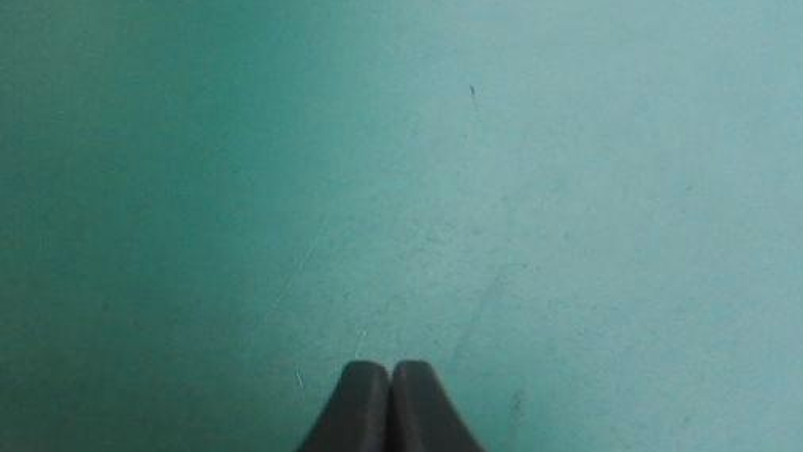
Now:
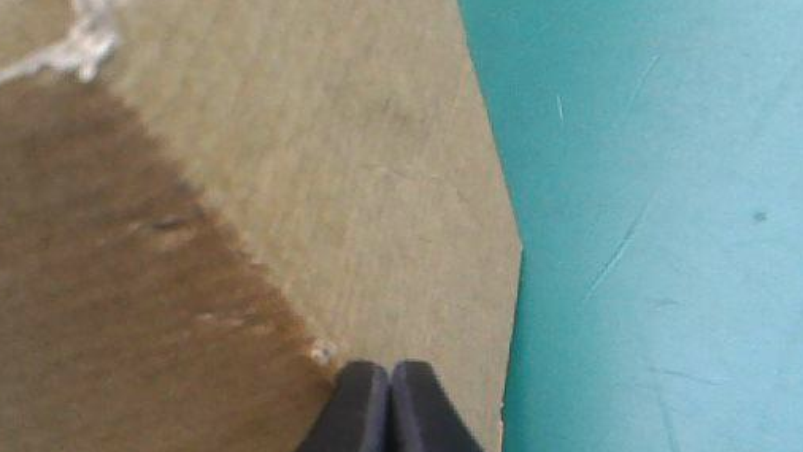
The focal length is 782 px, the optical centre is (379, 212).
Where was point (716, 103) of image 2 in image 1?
hidden
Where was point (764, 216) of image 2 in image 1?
out of view
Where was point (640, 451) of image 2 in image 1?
out of view
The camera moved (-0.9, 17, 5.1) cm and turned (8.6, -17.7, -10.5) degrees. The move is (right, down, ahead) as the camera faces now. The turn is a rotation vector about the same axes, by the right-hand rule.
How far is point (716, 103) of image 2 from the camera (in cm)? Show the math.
Same point in image 1: hidden, so can't triangulate
Depth by eye ≈ 26.1 cm
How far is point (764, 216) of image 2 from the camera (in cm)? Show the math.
Same point in image 1: out of view, so can't triangulate
Depth by eye ≈ 24.1 cm
